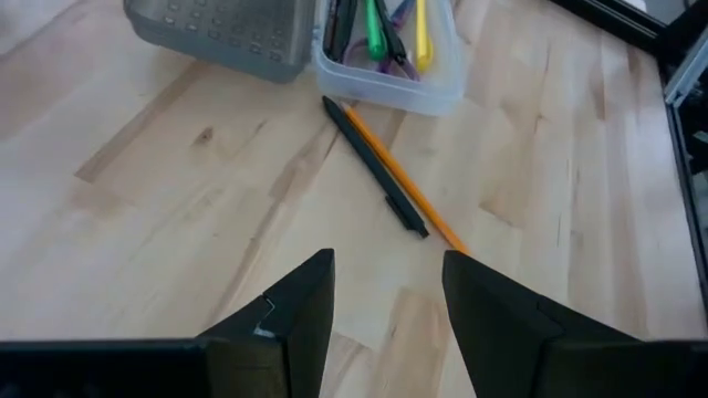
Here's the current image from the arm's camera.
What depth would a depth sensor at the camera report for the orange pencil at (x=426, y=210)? About 285 mm.
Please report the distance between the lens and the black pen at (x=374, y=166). About 287 mm.
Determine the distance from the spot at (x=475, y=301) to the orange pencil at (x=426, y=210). About 205 mm.
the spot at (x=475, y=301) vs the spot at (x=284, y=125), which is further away The spot at (x=284, y=125).
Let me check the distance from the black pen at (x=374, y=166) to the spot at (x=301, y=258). About 96 mm.
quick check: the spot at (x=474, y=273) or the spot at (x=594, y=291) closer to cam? The spot at (x=474, y=273).
